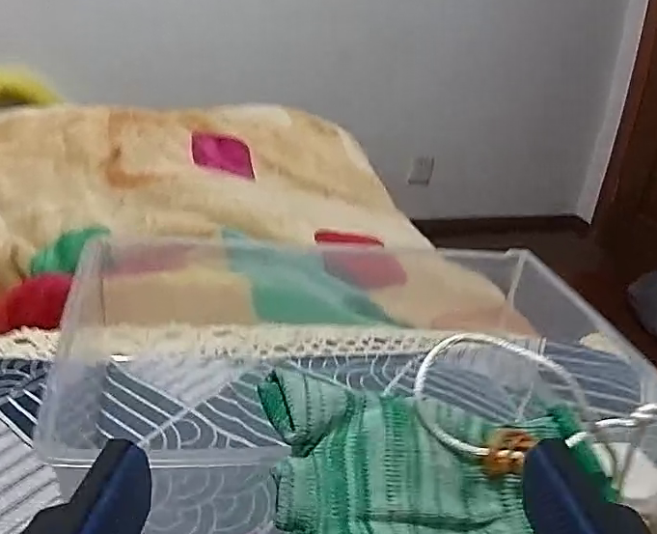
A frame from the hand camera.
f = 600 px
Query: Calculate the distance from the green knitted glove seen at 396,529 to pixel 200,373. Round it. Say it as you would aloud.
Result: Twenty centimetres
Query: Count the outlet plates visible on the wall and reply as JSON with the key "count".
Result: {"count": 1}
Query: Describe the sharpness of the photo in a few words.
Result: Soft and slightly blurry
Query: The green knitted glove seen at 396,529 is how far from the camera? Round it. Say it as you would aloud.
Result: Thirteen centimetres
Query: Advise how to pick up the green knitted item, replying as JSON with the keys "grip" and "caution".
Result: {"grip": "pinch a fold of the soft fabric", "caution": "avoid snagging the white cord lying over it"}
